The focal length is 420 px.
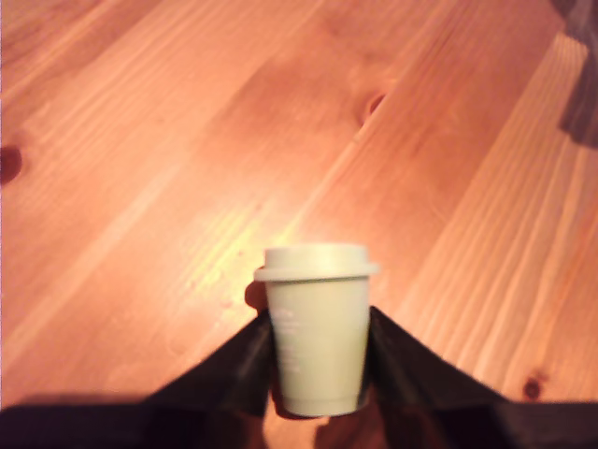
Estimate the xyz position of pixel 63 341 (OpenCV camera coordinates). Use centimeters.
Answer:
(-6.9, 3.5, 12.6)

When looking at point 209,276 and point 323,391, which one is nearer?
point 323,391

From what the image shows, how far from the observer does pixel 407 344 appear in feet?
0.338

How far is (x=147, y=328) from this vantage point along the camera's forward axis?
131 millimetres

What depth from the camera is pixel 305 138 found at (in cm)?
16.1

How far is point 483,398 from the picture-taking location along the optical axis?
0.080 meters

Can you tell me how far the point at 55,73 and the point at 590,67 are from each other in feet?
0.745

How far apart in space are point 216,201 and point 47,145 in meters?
0.060

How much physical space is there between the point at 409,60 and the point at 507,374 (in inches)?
5.05

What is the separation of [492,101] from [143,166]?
14.4 cm

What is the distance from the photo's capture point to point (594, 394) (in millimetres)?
147

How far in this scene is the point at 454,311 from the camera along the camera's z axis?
148 mm

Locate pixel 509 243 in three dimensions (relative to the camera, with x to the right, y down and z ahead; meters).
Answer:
(0.079, 0.007, 0.160)

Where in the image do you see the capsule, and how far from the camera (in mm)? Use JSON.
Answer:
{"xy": [317, 326], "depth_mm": 108}

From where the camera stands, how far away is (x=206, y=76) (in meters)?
0.163

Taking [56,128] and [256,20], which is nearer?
[56,128]

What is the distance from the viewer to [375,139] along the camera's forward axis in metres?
0.166

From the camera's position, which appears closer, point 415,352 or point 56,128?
point 415,352
